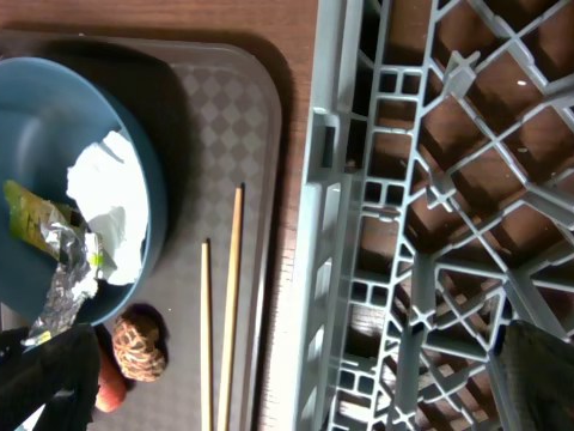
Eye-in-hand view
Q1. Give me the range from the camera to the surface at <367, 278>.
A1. ~25.6 cm

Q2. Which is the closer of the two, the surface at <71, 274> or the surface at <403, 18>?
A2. The surface at <403, 18>

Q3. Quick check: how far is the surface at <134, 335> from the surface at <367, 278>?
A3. ~19.7 cm

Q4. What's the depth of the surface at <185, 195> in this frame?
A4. ~30.6 cm

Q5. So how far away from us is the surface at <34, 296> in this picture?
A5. ~33.3 cm

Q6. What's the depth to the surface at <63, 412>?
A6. ~7.8 cm

